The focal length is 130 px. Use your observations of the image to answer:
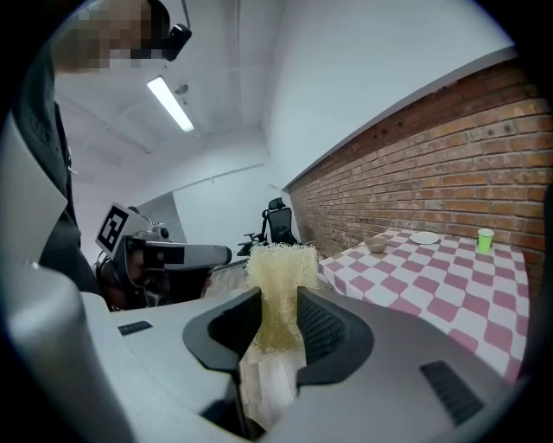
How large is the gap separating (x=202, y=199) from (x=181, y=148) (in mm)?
1502

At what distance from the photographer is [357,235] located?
3.848 ft

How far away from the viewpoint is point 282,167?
95.45 inches

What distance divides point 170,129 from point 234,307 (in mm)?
3907

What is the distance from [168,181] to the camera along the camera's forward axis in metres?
2.660

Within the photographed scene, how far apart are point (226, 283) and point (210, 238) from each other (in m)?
1.219

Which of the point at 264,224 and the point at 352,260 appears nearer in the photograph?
the point at 352,260

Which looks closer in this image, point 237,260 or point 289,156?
point 289,156

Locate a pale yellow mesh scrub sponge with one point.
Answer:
[279,268]

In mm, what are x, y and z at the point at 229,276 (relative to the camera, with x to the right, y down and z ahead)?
(-1059, 1134, 2629)

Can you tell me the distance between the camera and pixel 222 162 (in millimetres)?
2859

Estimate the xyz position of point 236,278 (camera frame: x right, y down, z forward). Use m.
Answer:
(-0.848, 1.090, 2.463)

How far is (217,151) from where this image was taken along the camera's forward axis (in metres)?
2.807

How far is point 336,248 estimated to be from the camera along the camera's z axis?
5.397 feet

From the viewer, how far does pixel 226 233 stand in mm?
3032

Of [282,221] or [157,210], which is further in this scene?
[157,210]

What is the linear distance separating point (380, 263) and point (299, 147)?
1.531m

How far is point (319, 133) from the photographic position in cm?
103.0
